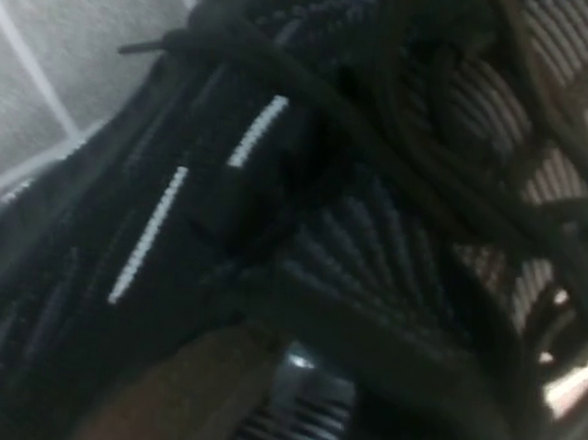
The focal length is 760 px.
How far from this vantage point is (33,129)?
175 mm

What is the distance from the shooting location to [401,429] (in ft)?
0.22

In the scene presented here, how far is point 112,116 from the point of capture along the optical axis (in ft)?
0.58

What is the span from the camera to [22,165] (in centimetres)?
17.7

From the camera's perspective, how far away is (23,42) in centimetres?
16.9

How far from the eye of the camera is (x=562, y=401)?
0.25 m

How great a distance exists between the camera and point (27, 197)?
0.568 feet

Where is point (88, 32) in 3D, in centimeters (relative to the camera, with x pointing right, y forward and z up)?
(-4.7, 17.3, 4.4)

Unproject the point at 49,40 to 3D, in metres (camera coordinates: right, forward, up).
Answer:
(-0.056, 0.171, 0.041)

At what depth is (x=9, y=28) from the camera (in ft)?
0.55

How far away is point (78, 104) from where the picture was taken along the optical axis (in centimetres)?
17.7
